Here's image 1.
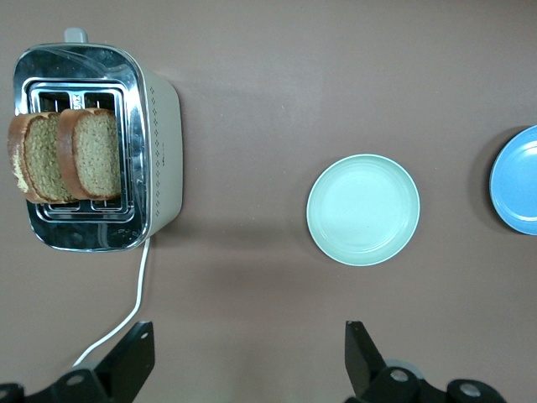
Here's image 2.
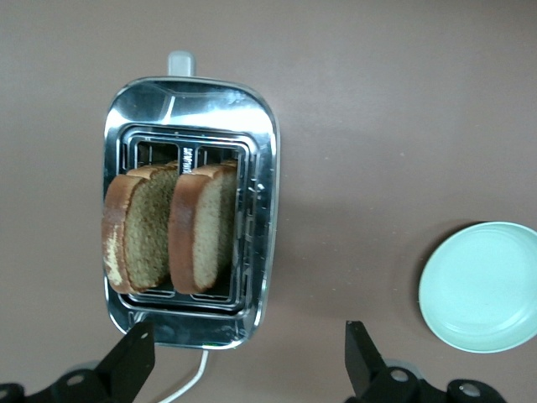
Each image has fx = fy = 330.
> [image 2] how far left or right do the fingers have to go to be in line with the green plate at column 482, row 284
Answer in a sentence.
The lateral offset of the green plate at column 482, row 284 from the gripper fingertips is 32 centimeters right.
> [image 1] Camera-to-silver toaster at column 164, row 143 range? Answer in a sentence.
Measured from the camera, the silver toaster at column 164, row 143 is 45 centimeters away.
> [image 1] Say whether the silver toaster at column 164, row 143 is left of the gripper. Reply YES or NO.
YES
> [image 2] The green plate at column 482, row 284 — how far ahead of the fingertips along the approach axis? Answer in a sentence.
Only counting the approach direction, the green plate at column 482, row 284 is forward of the fingertip plane by 30 centimeters.
